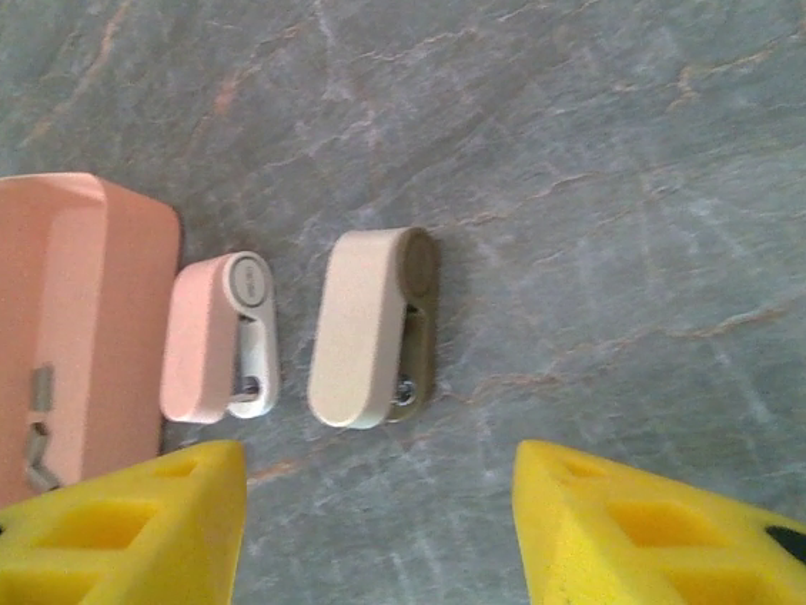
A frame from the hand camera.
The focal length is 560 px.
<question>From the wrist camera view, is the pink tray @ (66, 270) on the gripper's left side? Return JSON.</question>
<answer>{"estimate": true}</answer>
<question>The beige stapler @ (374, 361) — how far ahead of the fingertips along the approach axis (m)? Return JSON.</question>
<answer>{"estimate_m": 0.065}</answer>
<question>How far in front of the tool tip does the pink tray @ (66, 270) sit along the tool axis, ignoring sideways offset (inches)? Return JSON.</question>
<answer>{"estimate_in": 8.2}</answer>
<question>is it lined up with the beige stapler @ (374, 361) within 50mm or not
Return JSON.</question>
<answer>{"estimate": true}</answer>
